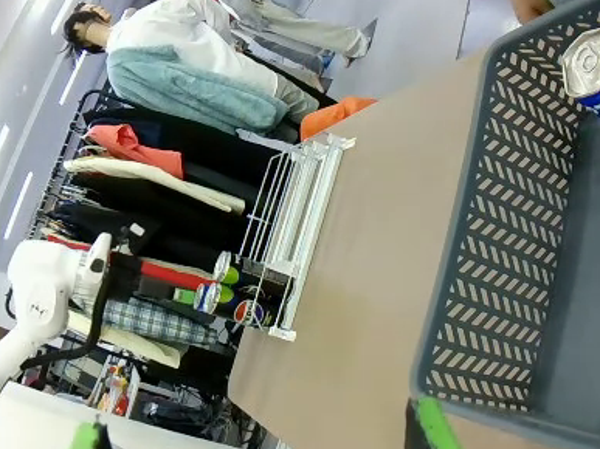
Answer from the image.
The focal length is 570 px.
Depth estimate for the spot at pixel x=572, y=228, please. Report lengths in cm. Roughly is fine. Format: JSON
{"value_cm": 48}
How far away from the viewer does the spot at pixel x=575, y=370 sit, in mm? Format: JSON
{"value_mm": 421}
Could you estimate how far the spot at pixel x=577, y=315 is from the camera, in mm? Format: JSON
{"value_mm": 444}
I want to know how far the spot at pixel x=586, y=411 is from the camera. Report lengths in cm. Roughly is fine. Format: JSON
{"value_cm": 39}
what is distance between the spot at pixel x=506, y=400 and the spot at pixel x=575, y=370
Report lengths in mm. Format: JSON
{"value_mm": 64}
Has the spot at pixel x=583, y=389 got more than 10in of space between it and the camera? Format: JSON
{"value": true}
